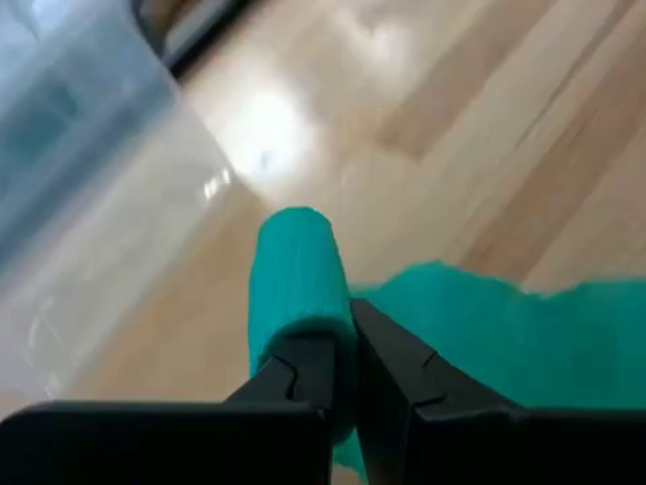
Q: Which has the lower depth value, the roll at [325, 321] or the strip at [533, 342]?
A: The roll sits closer.
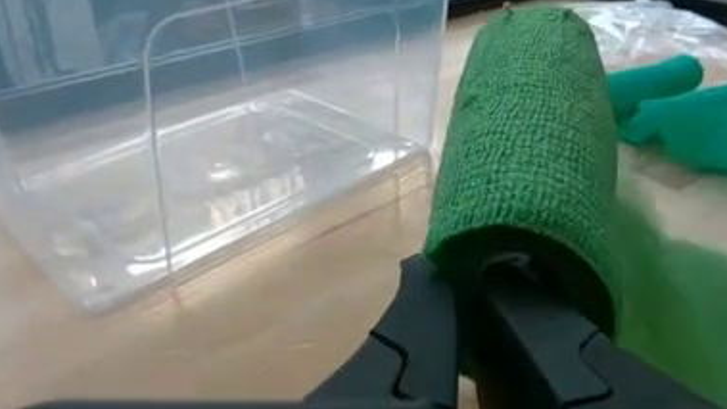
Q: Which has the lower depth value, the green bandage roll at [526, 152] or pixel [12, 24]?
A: The green bandage roll at [526, 152] sits closer.
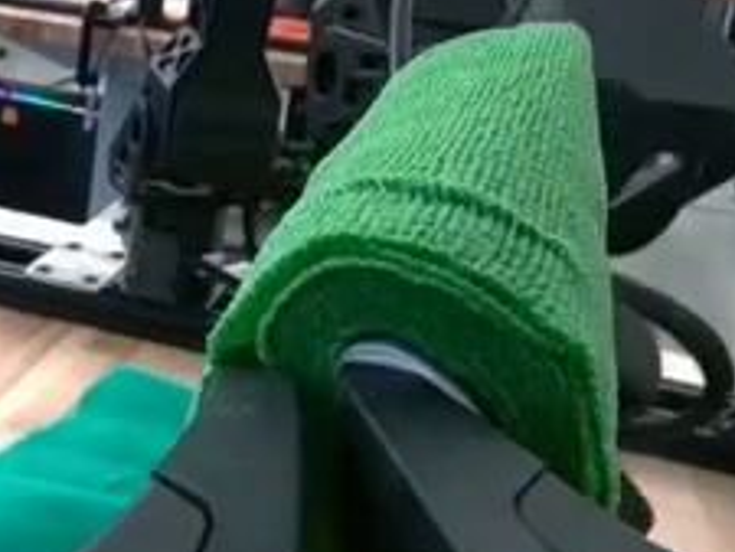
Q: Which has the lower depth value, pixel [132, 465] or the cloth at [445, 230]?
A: The cloth at [445, 230] sits closer.
